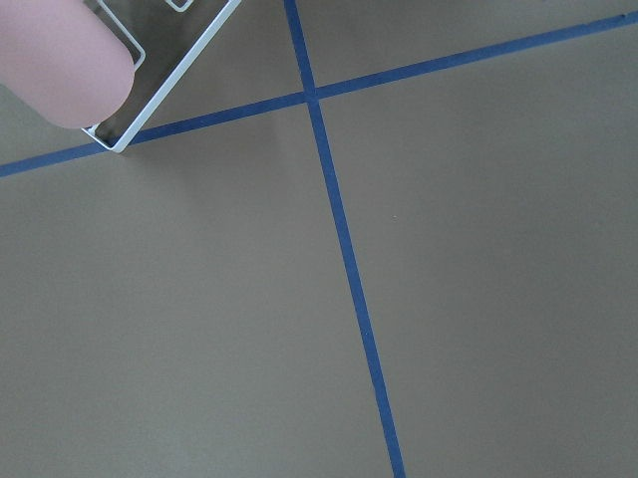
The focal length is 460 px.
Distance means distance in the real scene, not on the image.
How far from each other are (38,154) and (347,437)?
14.01 inches

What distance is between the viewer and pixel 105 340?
1.293 ft

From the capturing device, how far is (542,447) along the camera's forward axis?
0.385 metres

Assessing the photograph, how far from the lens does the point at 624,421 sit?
15.06 inches

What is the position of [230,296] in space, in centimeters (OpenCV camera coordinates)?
(-7.5, 4.6, 39.1)

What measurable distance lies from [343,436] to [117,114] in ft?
1.089

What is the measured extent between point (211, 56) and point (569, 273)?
0.350 m

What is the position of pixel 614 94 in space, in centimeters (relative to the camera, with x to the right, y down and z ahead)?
(24.4, -12.2, 38.2)

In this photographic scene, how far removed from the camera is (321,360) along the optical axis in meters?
0.389

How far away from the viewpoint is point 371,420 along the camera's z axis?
15.28 inches

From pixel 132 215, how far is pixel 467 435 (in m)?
0.337

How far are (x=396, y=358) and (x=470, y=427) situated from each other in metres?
0.084

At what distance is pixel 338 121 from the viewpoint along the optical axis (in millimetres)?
389

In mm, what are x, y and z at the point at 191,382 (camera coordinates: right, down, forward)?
(-108, 120, 392)

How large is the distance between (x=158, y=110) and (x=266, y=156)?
10.1 cm

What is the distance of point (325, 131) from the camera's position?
1.276 feet

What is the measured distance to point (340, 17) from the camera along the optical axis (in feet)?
1.275

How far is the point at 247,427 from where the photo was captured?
1.283 feet
